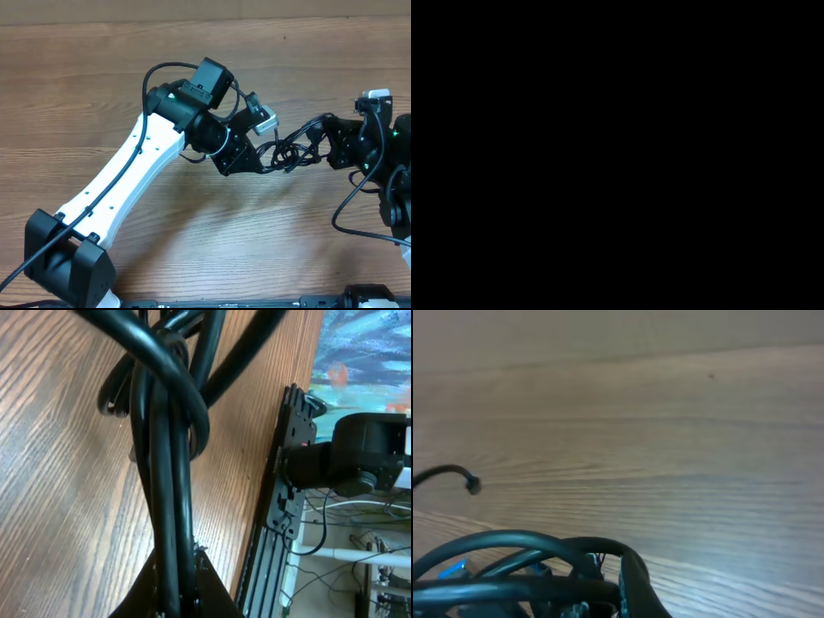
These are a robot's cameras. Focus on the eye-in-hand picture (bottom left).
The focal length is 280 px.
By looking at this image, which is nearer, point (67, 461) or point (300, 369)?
point (67, 461)

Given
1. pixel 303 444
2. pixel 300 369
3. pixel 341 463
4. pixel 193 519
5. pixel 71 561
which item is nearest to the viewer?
pixel 71 561

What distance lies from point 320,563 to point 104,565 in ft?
6.338

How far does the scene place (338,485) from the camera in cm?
34.1

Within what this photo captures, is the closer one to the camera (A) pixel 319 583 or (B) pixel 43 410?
(B) pixel 43 410

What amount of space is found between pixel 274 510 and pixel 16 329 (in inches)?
14.50

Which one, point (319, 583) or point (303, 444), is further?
point (319, 583)

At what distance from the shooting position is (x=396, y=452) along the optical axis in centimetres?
30.0

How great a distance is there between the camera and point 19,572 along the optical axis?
0.230 m

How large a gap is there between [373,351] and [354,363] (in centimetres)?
6.4

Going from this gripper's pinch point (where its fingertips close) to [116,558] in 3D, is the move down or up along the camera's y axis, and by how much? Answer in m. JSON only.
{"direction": "down", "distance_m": 0.065}

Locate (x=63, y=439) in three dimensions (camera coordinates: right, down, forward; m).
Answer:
(-0.141, -0.024, 0.266)

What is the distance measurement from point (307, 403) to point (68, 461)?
39.7 centimetres

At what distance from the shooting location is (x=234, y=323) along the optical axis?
439 mm

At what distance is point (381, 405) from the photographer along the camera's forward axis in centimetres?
107.1

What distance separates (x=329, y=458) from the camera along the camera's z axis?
1.127 ft

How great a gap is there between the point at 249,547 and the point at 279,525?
0.051 meters

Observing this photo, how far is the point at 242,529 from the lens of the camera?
0.392 meters

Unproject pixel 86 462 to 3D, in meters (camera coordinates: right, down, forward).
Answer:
(-0.122, -0.001, 0.277)

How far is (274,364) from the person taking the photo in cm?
48.5

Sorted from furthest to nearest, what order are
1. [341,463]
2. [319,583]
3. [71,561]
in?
1. [319,583]
2. [341,463]
3. [71,561]

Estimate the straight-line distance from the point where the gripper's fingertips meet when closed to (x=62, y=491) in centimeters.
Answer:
21.0

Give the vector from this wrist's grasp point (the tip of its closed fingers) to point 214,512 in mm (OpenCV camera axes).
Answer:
(19, 29, 271)

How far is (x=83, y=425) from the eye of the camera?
0.280 meters

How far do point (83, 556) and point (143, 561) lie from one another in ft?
0.213

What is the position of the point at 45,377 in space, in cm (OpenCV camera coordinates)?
(-15.8, -8.6, 26.3)

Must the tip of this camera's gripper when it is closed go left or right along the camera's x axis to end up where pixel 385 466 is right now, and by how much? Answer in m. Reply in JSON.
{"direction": "right", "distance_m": 0.192}
